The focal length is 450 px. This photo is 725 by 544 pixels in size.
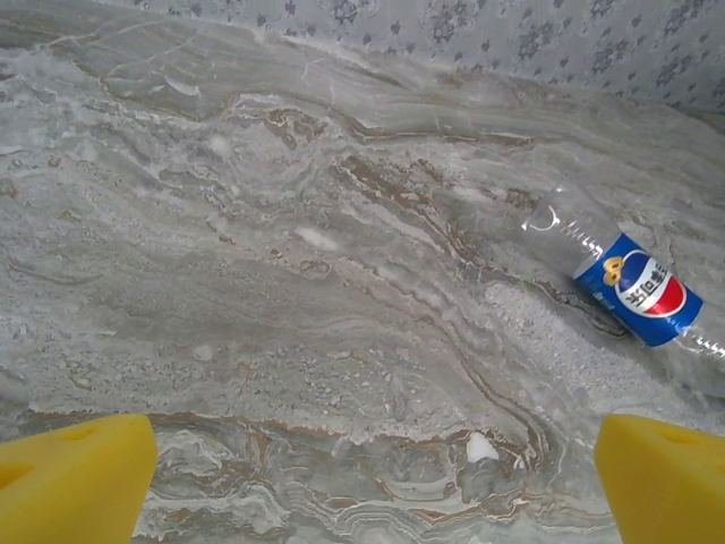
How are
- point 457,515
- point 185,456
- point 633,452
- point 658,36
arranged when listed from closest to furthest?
point 633,452 → point 185,456 → point 457,515 → point 658,36

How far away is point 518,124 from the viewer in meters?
0.484

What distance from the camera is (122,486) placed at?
0.083 meters

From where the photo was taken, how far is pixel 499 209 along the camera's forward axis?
40.0cm

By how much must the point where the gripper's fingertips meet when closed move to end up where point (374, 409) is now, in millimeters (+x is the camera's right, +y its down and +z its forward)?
(3, 49, 178)

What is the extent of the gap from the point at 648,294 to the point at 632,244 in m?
0.041

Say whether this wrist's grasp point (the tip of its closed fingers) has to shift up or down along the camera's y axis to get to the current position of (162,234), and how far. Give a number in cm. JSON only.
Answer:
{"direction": "up", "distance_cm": 6.1}

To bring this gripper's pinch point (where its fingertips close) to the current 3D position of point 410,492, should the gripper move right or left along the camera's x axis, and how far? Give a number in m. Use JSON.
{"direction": "right", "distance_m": 0.023}

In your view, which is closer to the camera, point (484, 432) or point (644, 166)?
point (484, 432)

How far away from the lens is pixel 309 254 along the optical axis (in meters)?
0.318

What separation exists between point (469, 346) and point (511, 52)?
404mm

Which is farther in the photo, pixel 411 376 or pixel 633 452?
pixel 411 376

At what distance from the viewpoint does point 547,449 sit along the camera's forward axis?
0.290m

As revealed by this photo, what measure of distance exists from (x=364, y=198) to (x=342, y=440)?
0.618ft

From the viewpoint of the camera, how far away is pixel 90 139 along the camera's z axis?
12.41 inches

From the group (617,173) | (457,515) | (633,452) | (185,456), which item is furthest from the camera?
(617,173)

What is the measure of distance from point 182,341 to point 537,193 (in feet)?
1.119

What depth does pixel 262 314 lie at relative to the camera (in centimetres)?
28.4

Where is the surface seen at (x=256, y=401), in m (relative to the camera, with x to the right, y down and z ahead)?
(-0.064, 0.074, 0.254)

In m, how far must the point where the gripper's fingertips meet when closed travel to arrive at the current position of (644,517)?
0.051

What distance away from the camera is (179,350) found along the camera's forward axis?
25.7 cm

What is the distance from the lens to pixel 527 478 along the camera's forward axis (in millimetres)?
275

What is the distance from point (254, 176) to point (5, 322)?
181mm

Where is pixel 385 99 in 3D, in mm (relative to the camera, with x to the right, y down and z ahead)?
(17, -172, 439)

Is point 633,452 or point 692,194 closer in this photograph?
point 633,452

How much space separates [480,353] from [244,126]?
259mm

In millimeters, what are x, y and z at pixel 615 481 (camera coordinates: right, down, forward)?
(49, 41, 87)
